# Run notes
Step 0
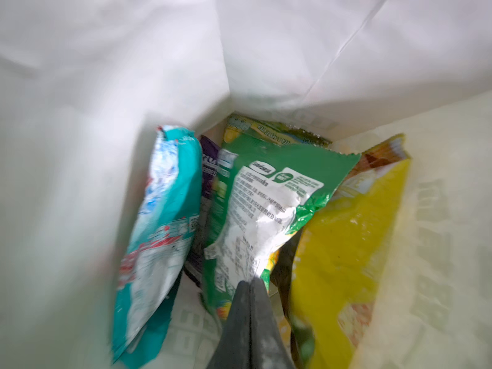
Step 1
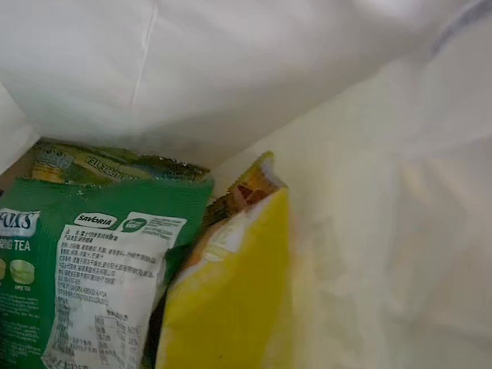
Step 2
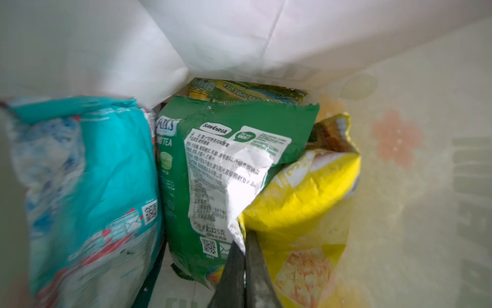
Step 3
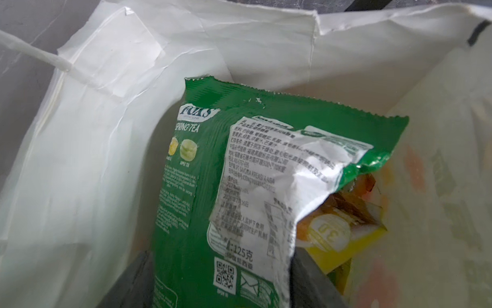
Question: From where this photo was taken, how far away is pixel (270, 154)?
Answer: Around 3.8 inches.

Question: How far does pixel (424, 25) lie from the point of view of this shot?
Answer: 4.3 inches from the camera.

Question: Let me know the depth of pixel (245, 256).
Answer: It's roughly 3.9 inches from the lens.

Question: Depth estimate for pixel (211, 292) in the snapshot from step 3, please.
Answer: It's roughly 4.2 inches from the lens.

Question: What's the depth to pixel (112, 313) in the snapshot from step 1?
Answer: About 5.6 inches.

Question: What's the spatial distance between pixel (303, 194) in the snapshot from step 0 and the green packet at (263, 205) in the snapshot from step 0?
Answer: Looks like 0.9 inches.

